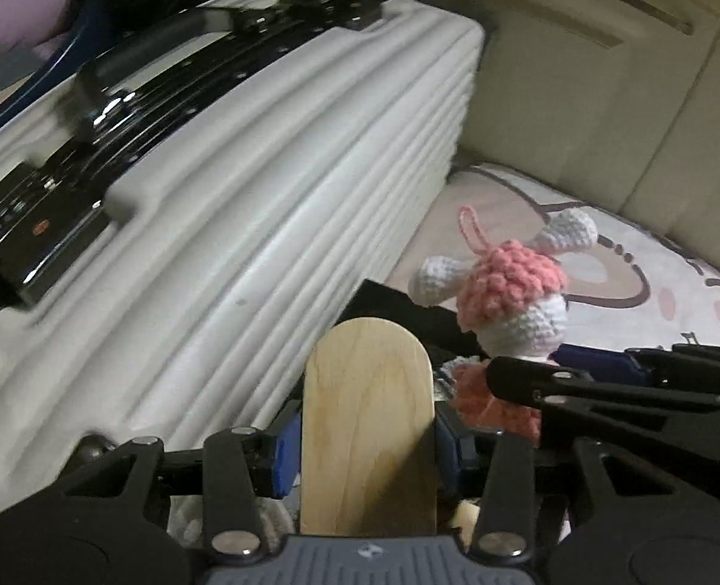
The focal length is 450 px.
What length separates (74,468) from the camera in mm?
110

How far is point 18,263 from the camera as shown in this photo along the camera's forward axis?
13.8cm

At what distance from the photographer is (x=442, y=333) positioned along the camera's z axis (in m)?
0.322

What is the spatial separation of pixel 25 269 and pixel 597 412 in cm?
20.0

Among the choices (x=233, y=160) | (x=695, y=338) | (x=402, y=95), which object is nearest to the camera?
(x=233, y=160)

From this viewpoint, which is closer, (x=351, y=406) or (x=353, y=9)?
(x=351, y=406)

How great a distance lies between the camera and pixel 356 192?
22.1cm

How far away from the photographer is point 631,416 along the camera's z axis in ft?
0.353

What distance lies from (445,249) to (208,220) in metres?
0.300

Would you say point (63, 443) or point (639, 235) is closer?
point (63, 443)

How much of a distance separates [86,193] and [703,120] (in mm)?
539

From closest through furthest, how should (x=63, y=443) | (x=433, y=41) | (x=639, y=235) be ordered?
(x=63, y=443)
(x=433, y=41)
(x=639, y=235)

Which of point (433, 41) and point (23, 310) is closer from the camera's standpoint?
point (23, 310)

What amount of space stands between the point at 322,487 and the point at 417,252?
12.73 inches

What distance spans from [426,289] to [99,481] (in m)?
0.176

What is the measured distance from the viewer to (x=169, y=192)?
0.568ft

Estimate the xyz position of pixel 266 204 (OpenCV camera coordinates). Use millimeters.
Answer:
(-37, -35, 176)

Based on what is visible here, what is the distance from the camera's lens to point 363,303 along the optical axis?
31.7 cm

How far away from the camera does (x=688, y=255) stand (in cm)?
46.4

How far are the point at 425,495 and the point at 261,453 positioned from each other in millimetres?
53

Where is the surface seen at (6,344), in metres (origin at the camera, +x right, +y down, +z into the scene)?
(-0.129, 0.017, 0.127)

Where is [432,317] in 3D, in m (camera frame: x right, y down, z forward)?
(0.051, 0.017, 0.316)

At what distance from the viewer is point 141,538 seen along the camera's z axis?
5.7 cm
